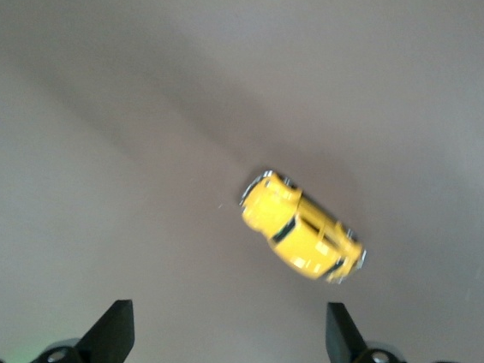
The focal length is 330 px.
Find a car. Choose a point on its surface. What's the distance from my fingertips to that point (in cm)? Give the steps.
Where the fingertips would meet: pixel (233, 309), depth ≈ 16.4 cm
Car: pixel (303, 225), depth ≈ 25.1 cm
Ahead = object depth - fingertip depth = 25.1 - 16.4 = 8.7 cm
Right of the fingertips ≈ 4.8 cm
Down from the fingertips ≈ -3.2 cm
Straight-line distance = √(ahead² + right² + down²) = √(8.7² + 4.8² + (-3.2)²) = 10.4 cm
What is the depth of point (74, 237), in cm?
34.6
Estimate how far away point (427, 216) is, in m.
0.259
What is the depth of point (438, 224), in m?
0.260
